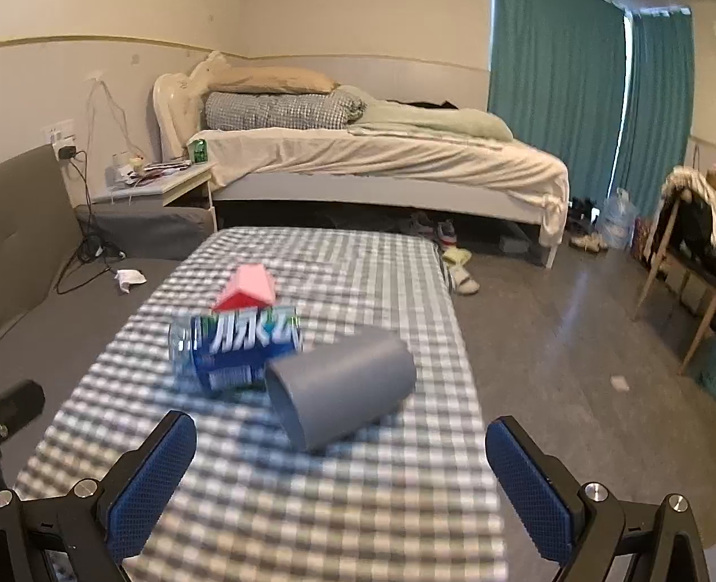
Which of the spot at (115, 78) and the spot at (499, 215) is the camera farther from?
the spot at (499, 215)
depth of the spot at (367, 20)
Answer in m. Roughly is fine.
2.38m
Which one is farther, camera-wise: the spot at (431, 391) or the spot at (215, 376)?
the spot at (431, 391)
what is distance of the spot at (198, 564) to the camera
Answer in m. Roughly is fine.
0.15m
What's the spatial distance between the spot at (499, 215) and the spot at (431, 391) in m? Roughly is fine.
1.55m
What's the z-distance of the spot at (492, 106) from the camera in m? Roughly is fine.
2.70m
